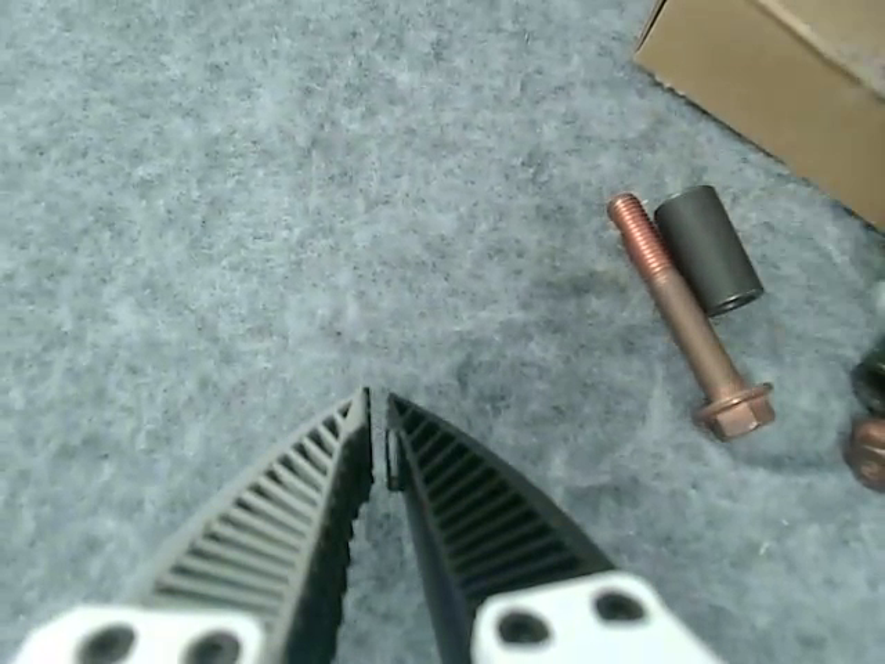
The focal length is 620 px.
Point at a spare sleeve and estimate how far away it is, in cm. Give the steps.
Position in the image: (708, 252)
Edge pixels: (679, 195), (735, 307)
Size in pixels = √((735 − 679)² + (307 − 195)²) = 125 px
Actual size ≈ 3.6 cm
Depth = focal length × actual size / size in pixels = 620 × 3.6 / 125 = 17.9 cm
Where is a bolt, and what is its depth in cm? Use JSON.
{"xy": [685, 325], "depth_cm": 17.1}
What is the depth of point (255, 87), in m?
0.200
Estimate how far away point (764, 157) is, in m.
0.206
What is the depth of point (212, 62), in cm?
20.3
